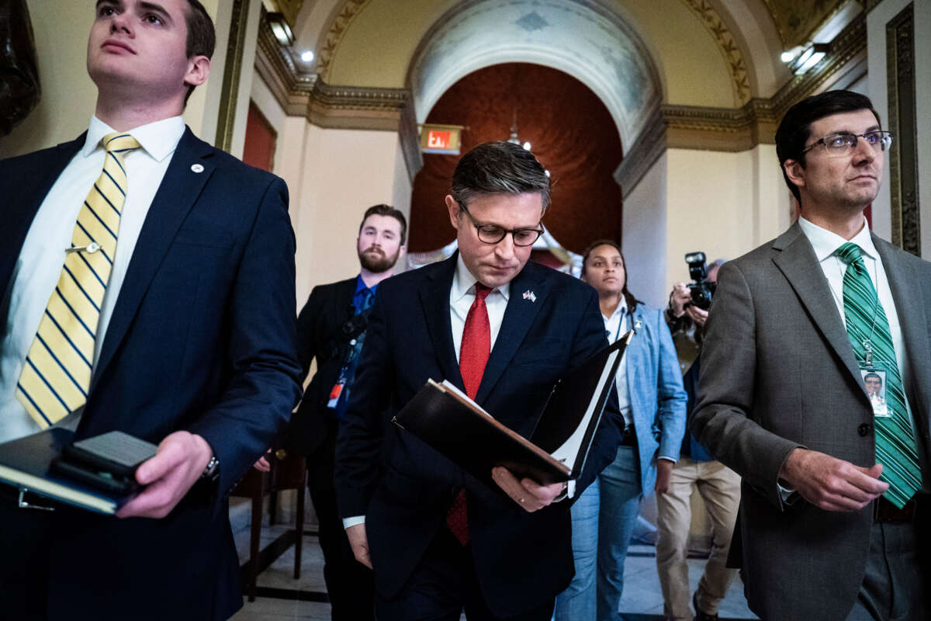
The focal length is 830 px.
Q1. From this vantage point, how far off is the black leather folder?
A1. 3.5 feet

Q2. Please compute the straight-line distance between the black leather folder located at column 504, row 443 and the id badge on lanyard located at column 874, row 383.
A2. 2.2 feet

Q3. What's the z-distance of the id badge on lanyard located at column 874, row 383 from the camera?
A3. 4.4 feet

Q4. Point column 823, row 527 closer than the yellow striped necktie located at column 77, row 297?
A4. no

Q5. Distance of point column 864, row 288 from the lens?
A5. 4.6 feet

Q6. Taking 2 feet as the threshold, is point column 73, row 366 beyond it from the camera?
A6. yes

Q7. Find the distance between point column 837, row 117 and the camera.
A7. 4.7 feet

